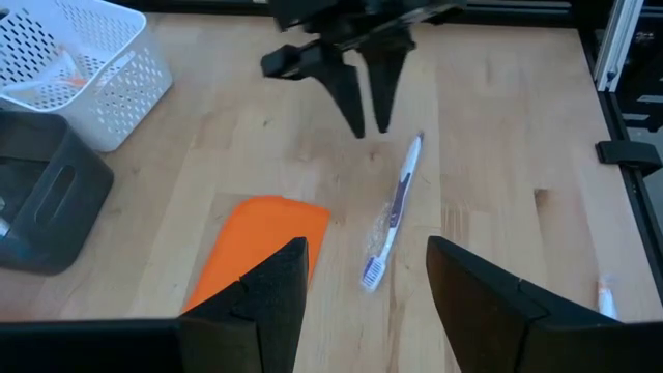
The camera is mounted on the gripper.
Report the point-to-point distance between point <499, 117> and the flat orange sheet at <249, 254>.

312 mm.

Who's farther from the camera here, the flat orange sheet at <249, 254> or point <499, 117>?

Point <499, 117>.

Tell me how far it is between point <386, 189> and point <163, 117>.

280 mm.

